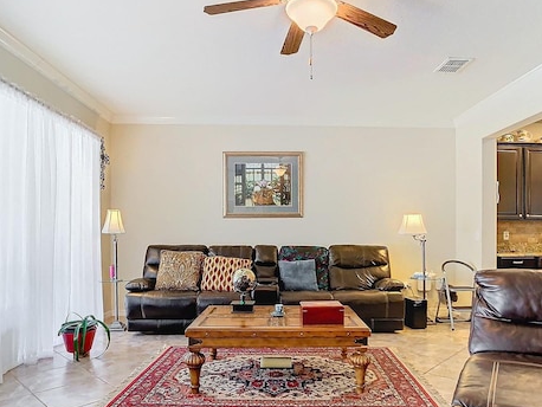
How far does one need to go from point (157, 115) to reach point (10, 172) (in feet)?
7.99

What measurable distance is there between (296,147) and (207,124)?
4.05 feet

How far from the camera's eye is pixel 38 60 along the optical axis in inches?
140

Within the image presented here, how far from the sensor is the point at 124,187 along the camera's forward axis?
535cm

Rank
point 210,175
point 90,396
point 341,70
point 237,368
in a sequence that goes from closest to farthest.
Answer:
point 90,396 → point 237,368 → point 341,70 → point 210,175

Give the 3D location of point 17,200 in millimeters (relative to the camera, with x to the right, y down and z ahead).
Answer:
(-2028, -15, 3203)

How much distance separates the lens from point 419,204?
545 centimetres

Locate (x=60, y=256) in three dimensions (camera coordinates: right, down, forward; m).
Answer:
(-2.06, 0.52, 3.87)

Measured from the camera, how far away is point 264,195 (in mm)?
5374

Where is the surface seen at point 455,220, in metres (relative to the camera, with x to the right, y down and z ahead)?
(2.60, 0.25, 5.48)

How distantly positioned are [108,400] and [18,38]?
9.27ft

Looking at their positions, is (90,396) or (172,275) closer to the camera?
(90,396)

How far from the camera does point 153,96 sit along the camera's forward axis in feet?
15.0

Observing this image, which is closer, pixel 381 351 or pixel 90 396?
pixel 90 396

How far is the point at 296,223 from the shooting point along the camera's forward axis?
5.38 meters

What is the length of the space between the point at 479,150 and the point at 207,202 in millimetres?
3551

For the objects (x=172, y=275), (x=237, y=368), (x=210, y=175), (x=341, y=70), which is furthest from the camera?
(x=210, y=175)

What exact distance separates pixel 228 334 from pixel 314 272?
228 cm

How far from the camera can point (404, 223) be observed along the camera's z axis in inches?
193

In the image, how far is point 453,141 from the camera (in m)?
5.54

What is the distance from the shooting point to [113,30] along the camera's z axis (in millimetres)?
3046

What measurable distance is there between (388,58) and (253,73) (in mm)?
1251

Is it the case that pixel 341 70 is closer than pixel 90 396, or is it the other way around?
pixel 90 396
